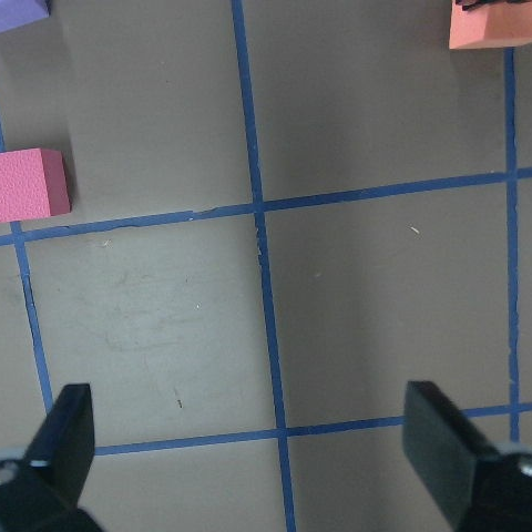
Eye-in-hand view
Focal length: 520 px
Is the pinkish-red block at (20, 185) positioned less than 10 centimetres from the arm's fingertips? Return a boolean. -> false
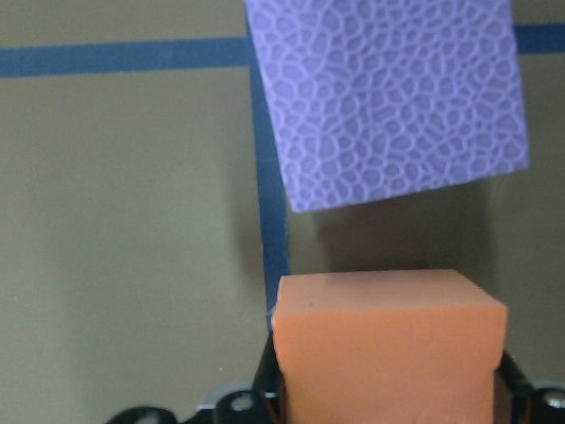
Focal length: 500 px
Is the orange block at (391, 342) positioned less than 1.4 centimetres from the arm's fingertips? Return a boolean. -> false
